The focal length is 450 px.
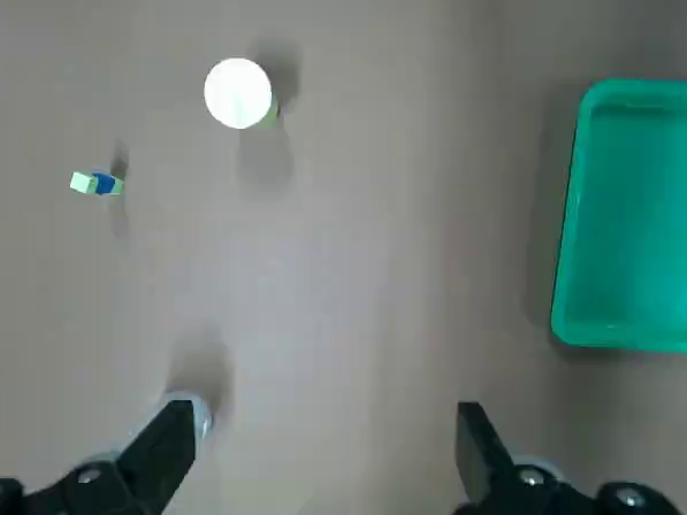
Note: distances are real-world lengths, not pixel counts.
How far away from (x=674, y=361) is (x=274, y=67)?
66.8 cm

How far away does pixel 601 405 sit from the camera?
2.013ft

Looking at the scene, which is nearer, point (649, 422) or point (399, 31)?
point (399, 31)

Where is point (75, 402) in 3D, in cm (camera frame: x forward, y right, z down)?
(66.6, -40.1, 21.8)

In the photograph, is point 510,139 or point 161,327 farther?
point 161,327

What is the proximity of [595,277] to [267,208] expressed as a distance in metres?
0.448

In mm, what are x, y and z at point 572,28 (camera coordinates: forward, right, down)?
(544, 282, -283)

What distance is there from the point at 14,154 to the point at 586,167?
0.763m

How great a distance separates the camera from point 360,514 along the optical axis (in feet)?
2.177

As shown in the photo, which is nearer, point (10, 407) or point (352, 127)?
point (352, 127)

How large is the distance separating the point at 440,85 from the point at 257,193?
0.902ft

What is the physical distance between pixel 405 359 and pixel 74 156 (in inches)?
20.95

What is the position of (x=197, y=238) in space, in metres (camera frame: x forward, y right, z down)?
(0.616, -0.200, -0.026)

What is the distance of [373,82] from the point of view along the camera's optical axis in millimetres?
570

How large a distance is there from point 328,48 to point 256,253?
282 millimetres

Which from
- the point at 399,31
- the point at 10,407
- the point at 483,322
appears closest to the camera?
the point at 399,31

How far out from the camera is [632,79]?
52.3cm

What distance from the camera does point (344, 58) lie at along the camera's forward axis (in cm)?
56.8

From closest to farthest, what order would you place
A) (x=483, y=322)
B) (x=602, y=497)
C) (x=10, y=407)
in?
(x=602, y=497) < (x=483, y=322) < (x=10, y=407)

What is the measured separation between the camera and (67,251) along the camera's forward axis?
63.1 cm

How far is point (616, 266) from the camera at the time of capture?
58.1cm

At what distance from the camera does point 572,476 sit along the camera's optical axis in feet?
2.071

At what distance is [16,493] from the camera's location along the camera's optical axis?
0.312 feet
